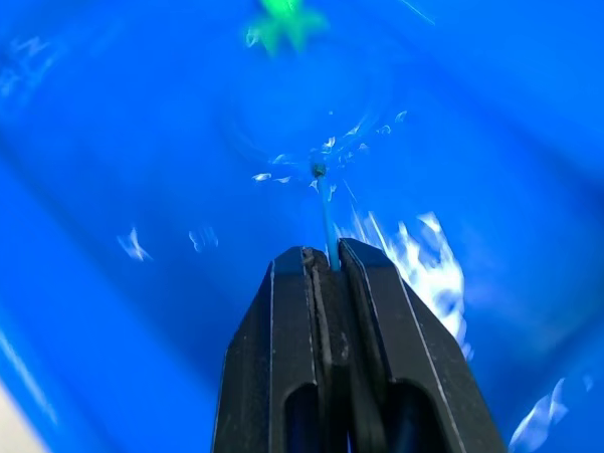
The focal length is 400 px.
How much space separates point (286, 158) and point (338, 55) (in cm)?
5.1

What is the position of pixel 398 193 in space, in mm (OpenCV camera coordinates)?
(36, -12, 150)

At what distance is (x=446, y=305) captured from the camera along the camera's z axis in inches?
5.42

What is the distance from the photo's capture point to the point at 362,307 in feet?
0.221

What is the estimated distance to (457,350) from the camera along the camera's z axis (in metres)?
0.061

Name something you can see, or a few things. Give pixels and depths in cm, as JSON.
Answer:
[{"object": "green fish", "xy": [284, 12], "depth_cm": 17.0}]

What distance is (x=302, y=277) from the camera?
7.2cm

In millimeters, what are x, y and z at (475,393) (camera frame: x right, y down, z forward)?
(25, 24, 56)

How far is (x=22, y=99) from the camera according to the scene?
17.2cm

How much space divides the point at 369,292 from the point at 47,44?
0.628 feet

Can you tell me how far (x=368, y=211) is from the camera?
0.486 ft

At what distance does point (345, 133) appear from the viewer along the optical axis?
0.157 metres

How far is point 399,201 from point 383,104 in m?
0.041

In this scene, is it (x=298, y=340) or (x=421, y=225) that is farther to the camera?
(x=421, y=225)

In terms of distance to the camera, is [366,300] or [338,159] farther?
[338,159]

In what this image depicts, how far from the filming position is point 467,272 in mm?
141

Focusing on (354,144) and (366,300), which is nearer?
(366,300)
